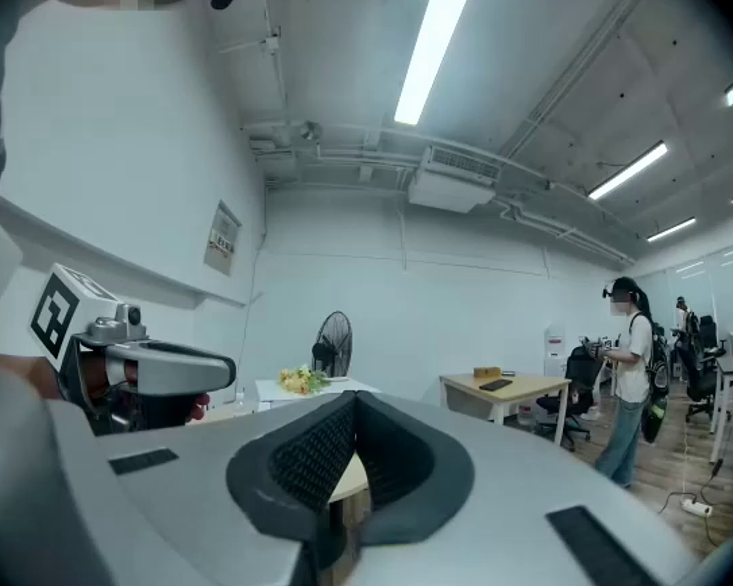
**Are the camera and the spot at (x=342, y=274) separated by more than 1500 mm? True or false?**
True

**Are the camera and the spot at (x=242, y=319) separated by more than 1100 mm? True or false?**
True

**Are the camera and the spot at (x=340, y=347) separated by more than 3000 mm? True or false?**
False

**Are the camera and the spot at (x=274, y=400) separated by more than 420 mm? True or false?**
True

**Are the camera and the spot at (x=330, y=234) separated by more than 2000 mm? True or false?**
True

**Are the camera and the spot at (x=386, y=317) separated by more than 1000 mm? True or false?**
True

